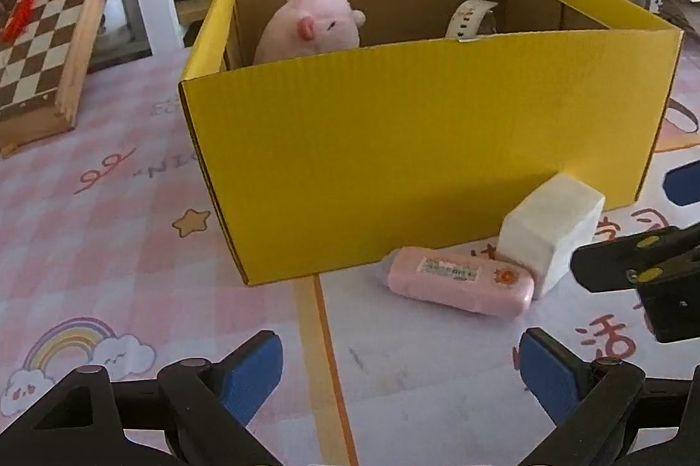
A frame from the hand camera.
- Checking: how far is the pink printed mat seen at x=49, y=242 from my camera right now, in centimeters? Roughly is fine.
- Roughly 27 centimeters
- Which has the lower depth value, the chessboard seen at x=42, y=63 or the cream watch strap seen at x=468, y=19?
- The cream watch strap
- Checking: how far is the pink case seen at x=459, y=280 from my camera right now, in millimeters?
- Roughly 218 millimeters
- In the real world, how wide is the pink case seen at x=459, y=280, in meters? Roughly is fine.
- Roughly 0.03 meters
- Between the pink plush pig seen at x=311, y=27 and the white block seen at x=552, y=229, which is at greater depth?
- The pink plush pig
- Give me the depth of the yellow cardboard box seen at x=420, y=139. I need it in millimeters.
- Roughly 206 millimeters
